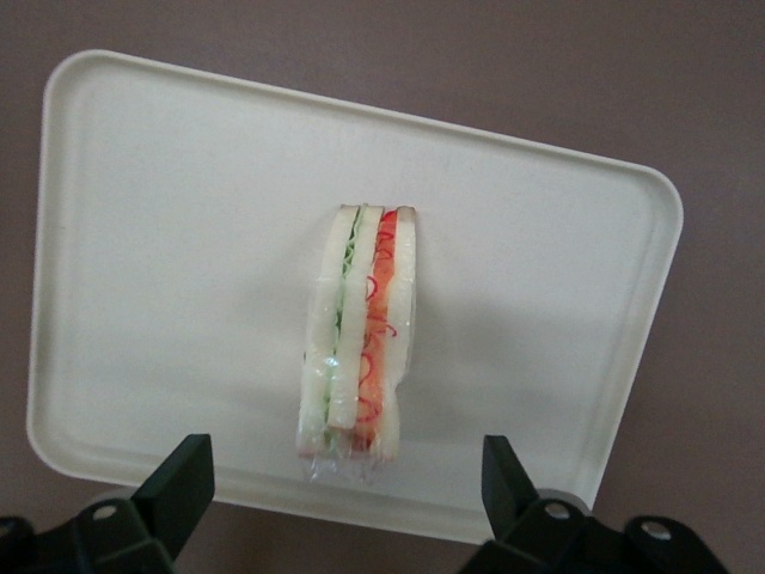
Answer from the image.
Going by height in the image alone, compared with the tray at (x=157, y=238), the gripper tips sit lower.
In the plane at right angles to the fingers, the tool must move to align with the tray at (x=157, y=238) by 0.13 meters to the left and 0.06 meters up.
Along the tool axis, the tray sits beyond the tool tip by 0.13 meters.
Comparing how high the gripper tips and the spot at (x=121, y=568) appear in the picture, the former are higher.
